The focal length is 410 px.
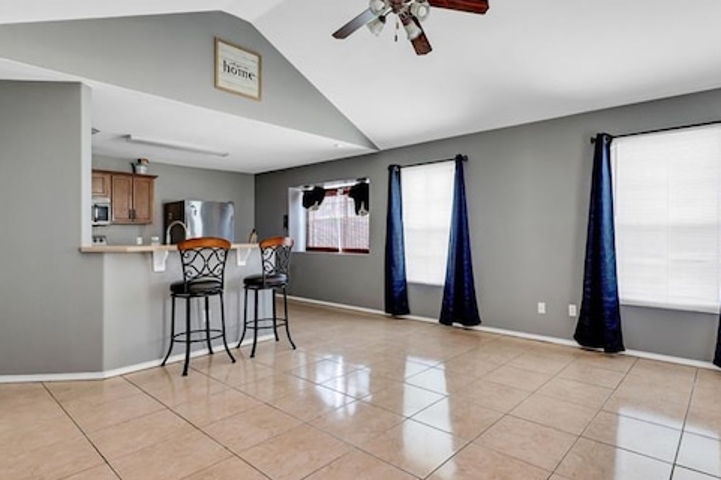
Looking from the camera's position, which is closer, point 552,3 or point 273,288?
point 552,3

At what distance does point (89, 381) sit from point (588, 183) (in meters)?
4.76

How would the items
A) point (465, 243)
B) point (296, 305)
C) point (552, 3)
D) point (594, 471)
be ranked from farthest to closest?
point (296, 305)
point (465, 243)
point (552, 3)
point (594, 471)

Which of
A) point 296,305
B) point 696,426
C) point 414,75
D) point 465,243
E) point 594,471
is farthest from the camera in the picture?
point 296,305

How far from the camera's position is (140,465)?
88.2 inches

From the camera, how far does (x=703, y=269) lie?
3.24 meters

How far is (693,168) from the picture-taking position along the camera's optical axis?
3278mm

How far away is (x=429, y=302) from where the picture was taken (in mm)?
5396

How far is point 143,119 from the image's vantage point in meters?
4.34

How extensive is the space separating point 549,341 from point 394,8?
3.63 meters

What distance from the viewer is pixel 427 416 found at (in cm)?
264

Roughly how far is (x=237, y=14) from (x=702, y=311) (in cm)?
500

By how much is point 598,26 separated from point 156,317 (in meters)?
4.40

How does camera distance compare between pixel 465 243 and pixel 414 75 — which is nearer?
pixel 414 75

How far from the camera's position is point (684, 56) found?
2913mm

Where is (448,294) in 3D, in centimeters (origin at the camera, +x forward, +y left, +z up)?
(500, -112, -68)

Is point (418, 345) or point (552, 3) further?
point (418, 345)

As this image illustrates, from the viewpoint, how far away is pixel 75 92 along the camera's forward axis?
3442mm

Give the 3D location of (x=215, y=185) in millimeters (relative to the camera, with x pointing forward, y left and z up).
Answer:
(7575, 2537, 983)

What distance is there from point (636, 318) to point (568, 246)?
0.91 metres

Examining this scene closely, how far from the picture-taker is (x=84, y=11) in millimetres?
3027

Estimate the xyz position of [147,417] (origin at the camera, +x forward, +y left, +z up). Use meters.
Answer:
(2.80, 1.34, -1.13)

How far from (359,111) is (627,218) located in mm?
3159
